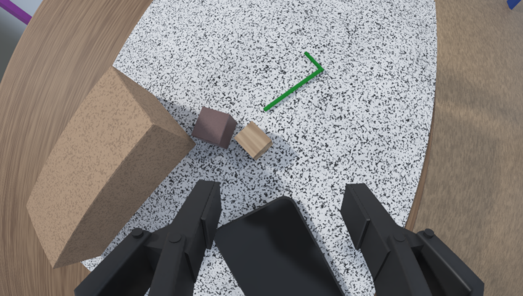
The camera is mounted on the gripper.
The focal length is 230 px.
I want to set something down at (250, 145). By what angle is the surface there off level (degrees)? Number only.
0
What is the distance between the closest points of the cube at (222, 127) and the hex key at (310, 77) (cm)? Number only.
2.6
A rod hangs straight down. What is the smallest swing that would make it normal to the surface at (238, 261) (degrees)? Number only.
0
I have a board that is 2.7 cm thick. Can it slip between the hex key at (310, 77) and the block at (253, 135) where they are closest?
nope
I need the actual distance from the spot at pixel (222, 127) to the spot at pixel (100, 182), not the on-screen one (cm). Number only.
10.3
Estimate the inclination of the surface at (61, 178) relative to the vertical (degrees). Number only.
90
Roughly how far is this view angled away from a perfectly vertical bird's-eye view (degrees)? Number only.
12
